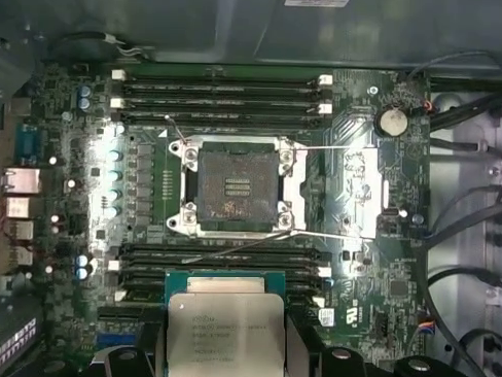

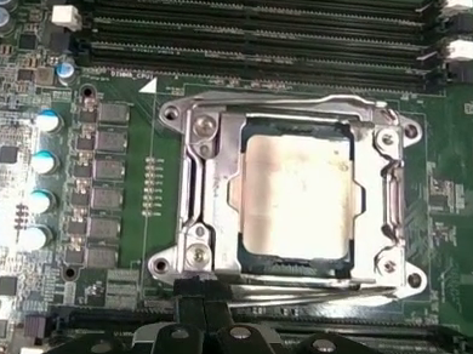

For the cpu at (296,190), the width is 1.7 inches.
